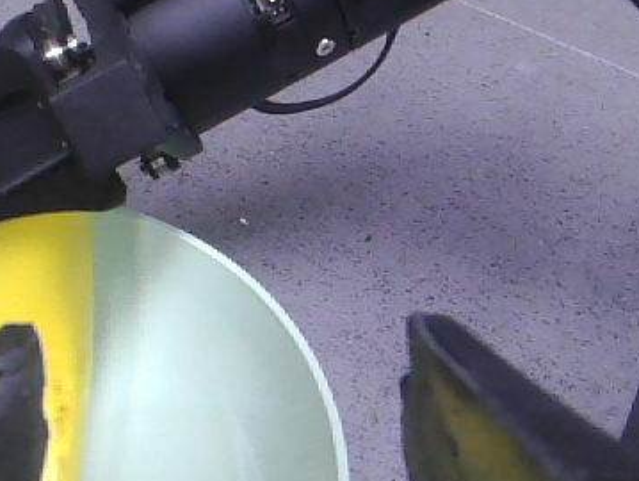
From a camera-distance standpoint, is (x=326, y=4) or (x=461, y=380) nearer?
(x=461, y=380)

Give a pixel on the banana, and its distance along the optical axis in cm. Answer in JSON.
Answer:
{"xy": [36, 298], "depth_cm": 28.3}

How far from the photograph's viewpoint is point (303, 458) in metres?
0.280

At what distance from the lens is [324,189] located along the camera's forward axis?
504 mm

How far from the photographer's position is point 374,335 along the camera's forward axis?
43.8cm

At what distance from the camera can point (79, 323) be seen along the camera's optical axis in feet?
0.983

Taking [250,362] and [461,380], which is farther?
[250,362]

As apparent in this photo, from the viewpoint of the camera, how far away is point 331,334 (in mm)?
431

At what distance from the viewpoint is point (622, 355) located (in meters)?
0.473

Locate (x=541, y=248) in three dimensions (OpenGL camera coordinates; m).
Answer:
(0.124, -0.004, -0.516)

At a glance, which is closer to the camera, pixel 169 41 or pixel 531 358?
pixel 169 41

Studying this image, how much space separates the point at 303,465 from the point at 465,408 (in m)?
0.191

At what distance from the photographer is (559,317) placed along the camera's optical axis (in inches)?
18.88

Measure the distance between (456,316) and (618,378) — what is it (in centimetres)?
8.2

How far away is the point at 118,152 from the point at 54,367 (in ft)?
0.381

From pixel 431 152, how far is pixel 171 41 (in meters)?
0.351

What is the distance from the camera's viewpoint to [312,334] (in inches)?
16.85

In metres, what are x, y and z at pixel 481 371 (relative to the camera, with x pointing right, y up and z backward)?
(0.017, -0.014, -0.100)
